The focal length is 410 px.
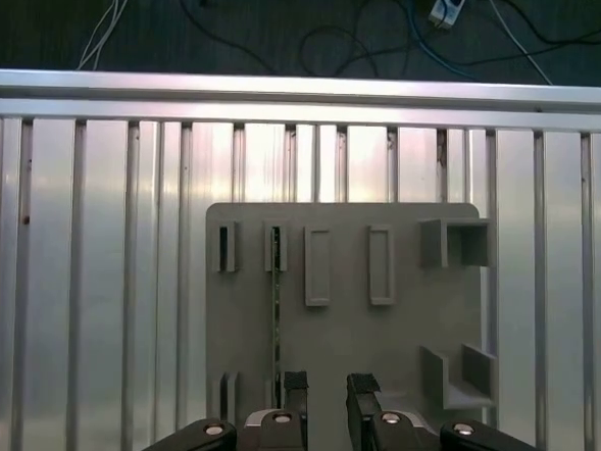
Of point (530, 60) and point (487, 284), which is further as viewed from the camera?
point (530, 60)

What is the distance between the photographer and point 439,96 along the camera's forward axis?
0.319m

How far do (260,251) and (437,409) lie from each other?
0.177 metres

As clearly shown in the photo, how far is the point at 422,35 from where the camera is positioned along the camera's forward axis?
118.5 centimetres

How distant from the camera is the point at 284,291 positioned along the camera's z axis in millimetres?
298

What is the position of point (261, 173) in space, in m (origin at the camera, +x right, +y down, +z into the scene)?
(-0.030, -0.039, 0.311)

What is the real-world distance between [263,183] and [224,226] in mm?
51

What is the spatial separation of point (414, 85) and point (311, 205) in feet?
0.416

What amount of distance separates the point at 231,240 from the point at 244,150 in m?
0.076

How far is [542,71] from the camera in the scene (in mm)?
1207

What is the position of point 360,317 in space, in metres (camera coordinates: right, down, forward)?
(0.045, 0.069, 0.299)

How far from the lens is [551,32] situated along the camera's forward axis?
1.218 metres

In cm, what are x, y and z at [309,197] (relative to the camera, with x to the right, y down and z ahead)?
(0.7, -2.1, 31.1)

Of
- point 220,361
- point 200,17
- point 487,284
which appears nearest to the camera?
point 220,361

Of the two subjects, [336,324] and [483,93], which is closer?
[336,324]

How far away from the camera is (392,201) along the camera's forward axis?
0.316 m

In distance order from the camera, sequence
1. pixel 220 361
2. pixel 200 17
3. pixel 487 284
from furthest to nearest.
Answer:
pixel 200 17
pixel 487 284
pixel 220 361

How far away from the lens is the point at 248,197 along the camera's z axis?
30.9 cm

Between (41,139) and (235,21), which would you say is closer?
(41,139)

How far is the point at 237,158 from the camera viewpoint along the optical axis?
0.314m

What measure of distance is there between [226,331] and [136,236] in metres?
0.099

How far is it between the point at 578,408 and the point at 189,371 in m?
0.303

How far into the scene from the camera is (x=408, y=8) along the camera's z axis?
1.185 m
